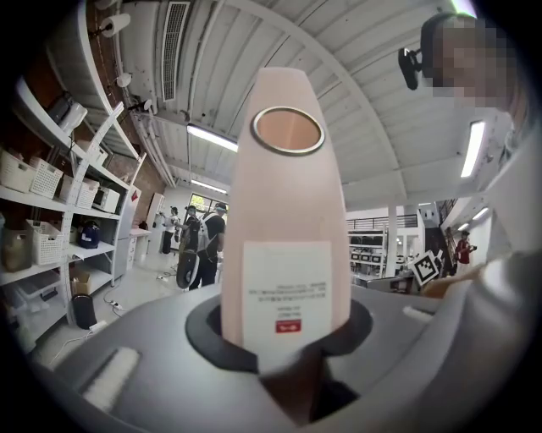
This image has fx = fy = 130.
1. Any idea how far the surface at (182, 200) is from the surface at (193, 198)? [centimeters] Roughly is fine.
About 42 cm
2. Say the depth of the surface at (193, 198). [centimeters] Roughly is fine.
About 432 cm
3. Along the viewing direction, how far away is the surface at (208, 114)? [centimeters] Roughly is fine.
About 166 cm
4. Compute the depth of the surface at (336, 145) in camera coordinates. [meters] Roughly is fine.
About 1.95 m
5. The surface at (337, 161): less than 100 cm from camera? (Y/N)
N
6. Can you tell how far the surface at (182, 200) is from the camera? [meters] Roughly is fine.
About 4.15 m
